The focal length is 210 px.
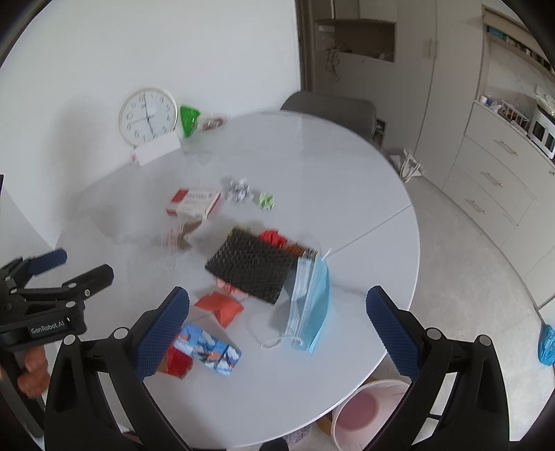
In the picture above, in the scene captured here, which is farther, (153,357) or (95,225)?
(95,225)

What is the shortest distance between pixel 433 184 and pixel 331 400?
2.02m

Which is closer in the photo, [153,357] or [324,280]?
[153,357]

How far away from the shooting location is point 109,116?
561 mm

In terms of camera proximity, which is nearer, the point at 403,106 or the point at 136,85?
the point at 136,85

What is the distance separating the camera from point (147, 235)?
1.589 feet

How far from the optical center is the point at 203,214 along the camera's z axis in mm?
483

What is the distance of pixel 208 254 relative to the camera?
433mm

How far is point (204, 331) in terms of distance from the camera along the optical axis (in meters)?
0.30

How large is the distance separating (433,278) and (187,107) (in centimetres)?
161.9

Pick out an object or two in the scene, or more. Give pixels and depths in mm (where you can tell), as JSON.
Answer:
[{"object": "round white table", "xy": [347, 180], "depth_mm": 546}, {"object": "pink bin", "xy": [364, 409]}]

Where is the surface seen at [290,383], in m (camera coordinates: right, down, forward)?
(0.021, 0.235, 0.265)

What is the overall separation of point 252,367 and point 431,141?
200.4 cm

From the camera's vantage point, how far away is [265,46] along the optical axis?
69.1 centimetres

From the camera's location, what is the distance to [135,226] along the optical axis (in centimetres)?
51.0

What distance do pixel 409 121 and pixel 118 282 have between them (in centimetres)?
220.6

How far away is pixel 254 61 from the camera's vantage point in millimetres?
730

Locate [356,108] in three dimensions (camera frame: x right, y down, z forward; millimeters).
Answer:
(349, -533, 781)
